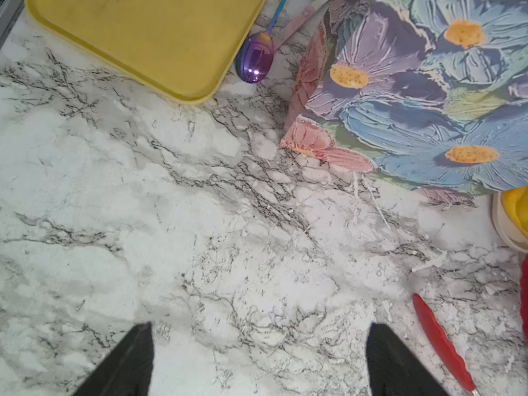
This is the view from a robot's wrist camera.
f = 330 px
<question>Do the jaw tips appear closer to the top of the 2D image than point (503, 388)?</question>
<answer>Yes.</answer>
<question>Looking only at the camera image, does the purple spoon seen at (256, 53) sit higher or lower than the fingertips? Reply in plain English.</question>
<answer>In the camera image, the purple spoon seen at (256, 53) appears higher than the fingertips.</answer>
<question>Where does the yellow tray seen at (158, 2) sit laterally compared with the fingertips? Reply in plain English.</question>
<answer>For the fingers to line up with the yellow tray seen at (158, 2), the hand should shift 4.3 inches left.</answer>
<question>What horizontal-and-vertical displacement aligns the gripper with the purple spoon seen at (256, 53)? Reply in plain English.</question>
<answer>Before approaching the purple spoon, the arm must first move 0.1 inches right and 0.7 inches up.</answer>
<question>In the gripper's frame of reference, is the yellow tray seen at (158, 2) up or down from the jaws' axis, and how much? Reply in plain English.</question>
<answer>The up/down offset of the yellow tray seen at (158, 2) from the tool axis, in the end effector's frame, is 2.5 inches up.</answer>
